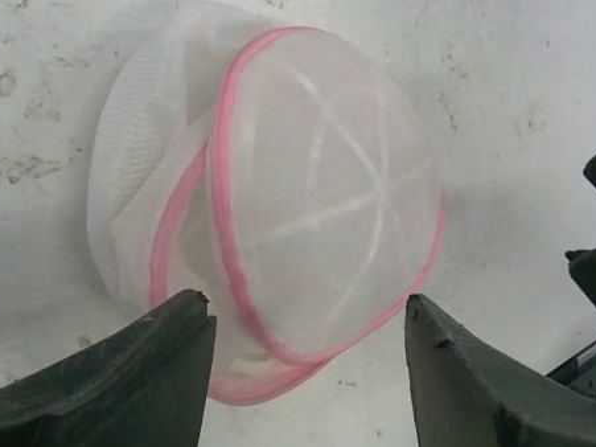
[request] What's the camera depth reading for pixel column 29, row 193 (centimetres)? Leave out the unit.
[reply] 22.9
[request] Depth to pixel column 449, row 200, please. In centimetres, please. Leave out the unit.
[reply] 39.4
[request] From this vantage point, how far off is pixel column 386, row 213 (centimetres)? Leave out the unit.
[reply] 24.6
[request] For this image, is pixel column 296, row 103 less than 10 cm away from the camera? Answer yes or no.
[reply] no
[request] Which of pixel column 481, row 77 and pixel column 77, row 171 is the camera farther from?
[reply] pixel column 481, row 77
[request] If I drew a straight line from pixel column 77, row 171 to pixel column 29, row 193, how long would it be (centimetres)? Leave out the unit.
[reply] 2.1
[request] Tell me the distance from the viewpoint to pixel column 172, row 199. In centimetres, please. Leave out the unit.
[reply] 19.3
